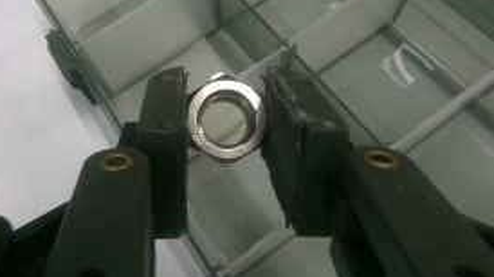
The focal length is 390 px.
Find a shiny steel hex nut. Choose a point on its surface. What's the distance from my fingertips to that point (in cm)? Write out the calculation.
Where the fingertips would meet: at (228, 136), depth ~ 11.2 cm
Shiny steel hex nut: at (220, 90), depth ~ 9.1 cm
Forward = object depth - fingertip depth = 9.1 - 11.2 = -2.1 cm
Right of the fingertips ~ -0.3 cm
Down from the fingertips ~ -1.2 cm
Straight-line distance = sqrt(forward**2 + right**2 + down**2) = sqrt((-2.1)**2 + (-0.3)**2 + (-1.2)**2) = 2.4 cm
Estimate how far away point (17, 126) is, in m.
0.19
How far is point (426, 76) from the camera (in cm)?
16.7
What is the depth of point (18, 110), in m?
0.19
